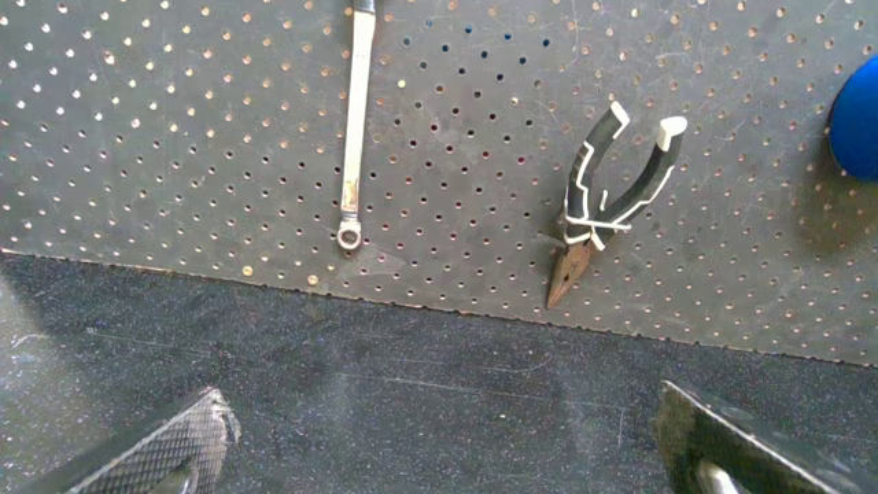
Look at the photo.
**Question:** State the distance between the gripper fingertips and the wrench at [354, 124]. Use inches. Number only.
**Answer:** 9.6

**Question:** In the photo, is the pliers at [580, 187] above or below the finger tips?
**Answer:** above

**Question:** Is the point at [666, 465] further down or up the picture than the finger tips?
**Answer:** down

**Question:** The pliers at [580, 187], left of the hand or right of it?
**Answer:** right

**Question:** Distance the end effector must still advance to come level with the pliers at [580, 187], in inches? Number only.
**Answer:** 8.1

